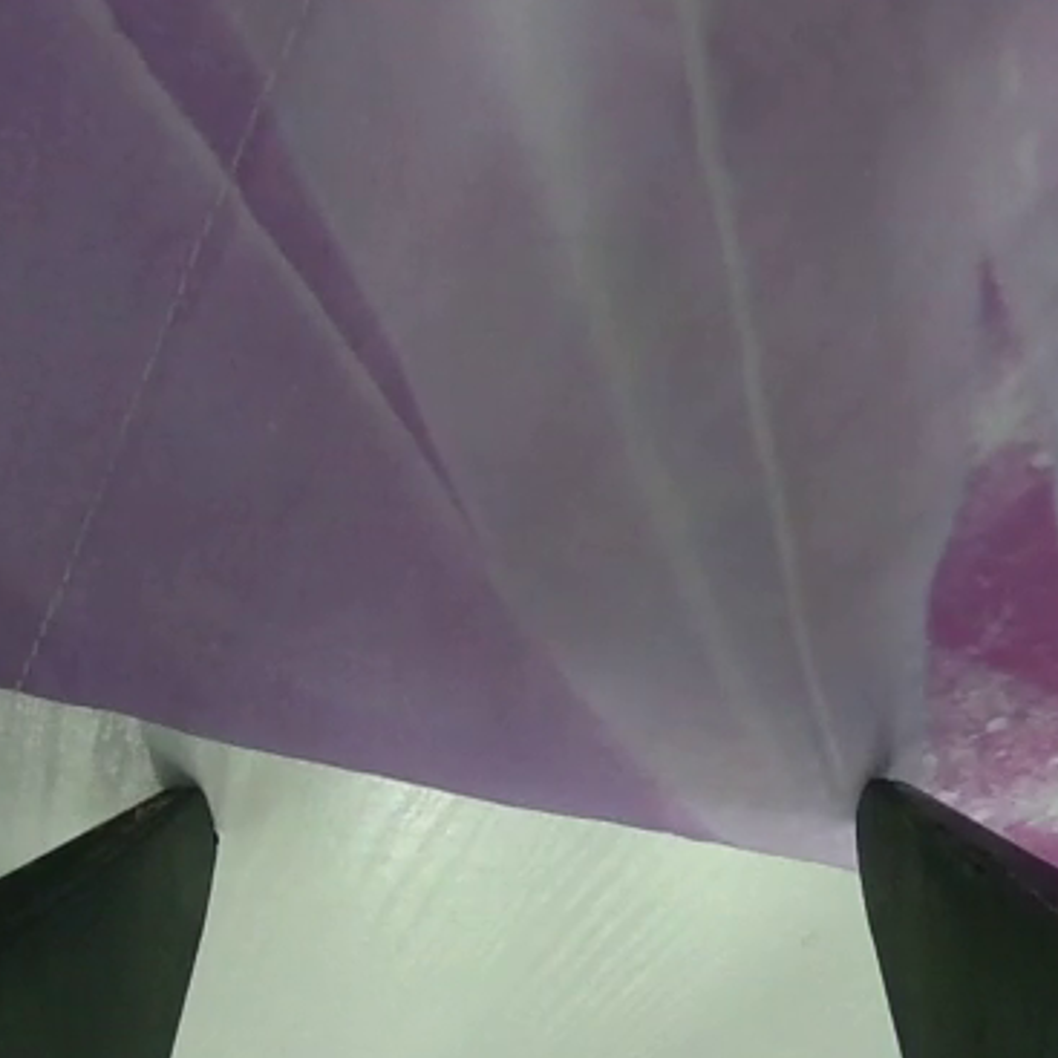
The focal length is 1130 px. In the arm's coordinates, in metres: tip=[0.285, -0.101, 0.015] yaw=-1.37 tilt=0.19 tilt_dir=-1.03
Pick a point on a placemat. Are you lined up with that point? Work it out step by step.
Placemat: pixel (451, 402)
Spot straight below the gripper: (529, 807)
Gap right in the image: about -0.007 m
Gap up in the image: about 0.066 m
Image right, in the arm's axes = (cos(yaw), sin(yaw)) = (cos(-1.37), sin(-1.37)) = (0.199, -0.980)
Image up, in the arm's axes = (-sin(yaw), cos(yaw)) = (0.980, 0.199)
Move = gap right * image right + gap up * image up = -0.007 * (0.199, -0.980) + 0.066 * (0.980, 0.199) = (0.063, 0.020) m
New position = tip + move = (0.285, -0.101) + (0.063, 0.020) = (0.348, -0.081) m
Length of the move = sqrt(0.063^2 + 0.020^2) = 0.066 m
Lined up (within 0.02 m)? 0.066 >= 0.02, so no
